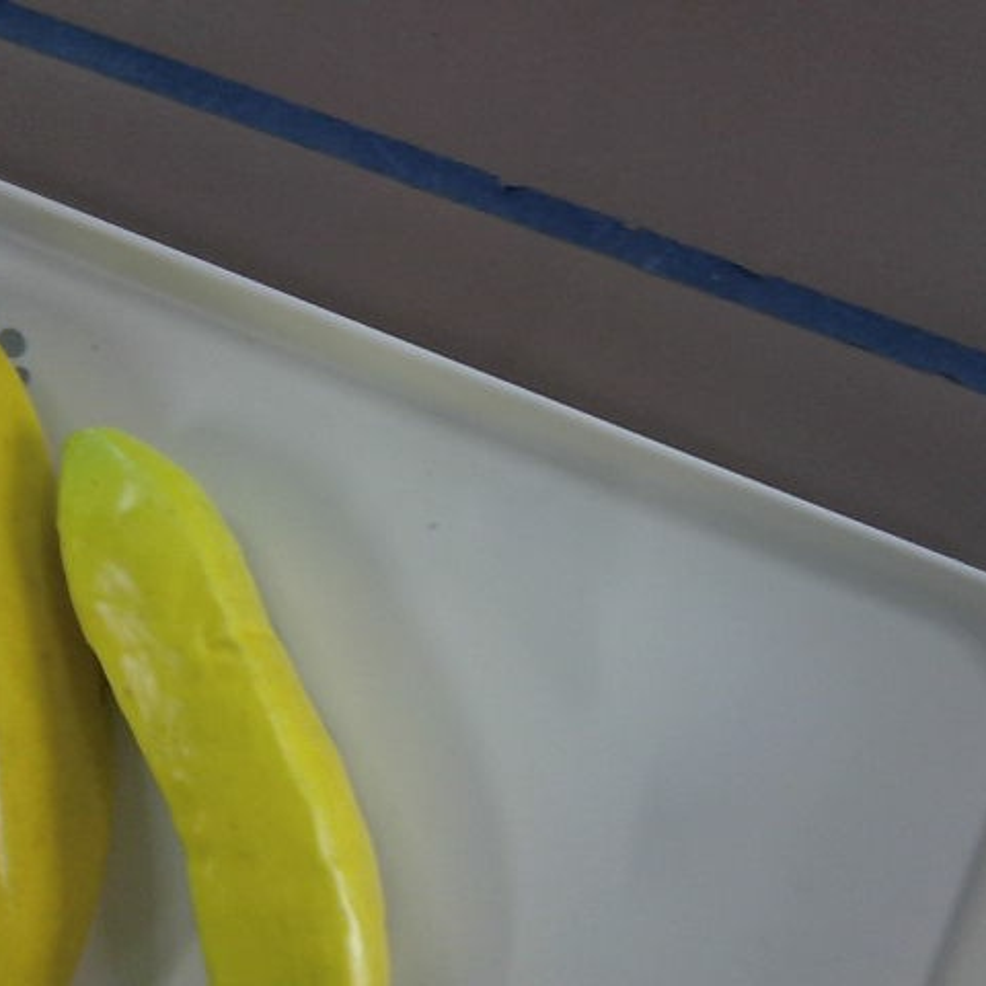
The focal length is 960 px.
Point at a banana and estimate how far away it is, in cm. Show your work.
Location: (243, 759)
Endpoints: (137, 743), (301, 683)
Apparent size = sqrt((301 - 137)^2 + (743 - 683)^2) = 175 px
Physical size ≈ 3.2 cm
Depth = focal length * physical size / apparent size = 960 * 3.2 / 175 = 17.6 cm
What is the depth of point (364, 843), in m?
0.181
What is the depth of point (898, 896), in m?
0.205
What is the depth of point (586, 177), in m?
0.227
